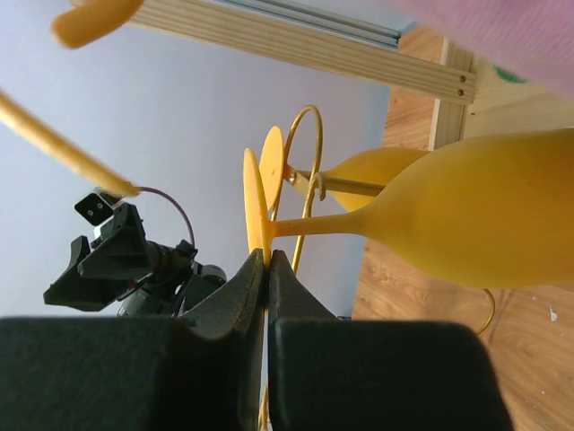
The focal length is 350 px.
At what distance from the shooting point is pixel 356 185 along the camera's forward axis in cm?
27.0

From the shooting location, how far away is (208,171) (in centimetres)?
81.6

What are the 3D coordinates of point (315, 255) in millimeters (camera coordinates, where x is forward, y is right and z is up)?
(901, 80, -109)

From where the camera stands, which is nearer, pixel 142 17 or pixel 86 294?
pixel 86 294

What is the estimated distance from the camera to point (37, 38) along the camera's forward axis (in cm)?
70.3

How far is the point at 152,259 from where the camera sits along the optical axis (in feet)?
1.409

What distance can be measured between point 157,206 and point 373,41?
25.86 inches

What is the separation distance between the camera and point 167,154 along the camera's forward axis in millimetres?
791

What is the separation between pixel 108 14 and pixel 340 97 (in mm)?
846

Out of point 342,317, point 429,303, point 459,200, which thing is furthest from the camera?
point 342,317

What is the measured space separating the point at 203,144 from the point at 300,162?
0.774 feet

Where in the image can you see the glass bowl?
(489,215)

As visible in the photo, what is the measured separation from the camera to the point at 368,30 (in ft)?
2.761

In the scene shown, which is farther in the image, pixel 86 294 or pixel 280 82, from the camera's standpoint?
pixel 280 82

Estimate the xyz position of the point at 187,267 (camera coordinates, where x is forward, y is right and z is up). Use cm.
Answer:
(52.4, -14.5, -8.1)

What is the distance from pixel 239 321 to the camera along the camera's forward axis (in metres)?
0.075

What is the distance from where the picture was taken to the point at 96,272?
359mm

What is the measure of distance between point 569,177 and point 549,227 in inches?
0.71
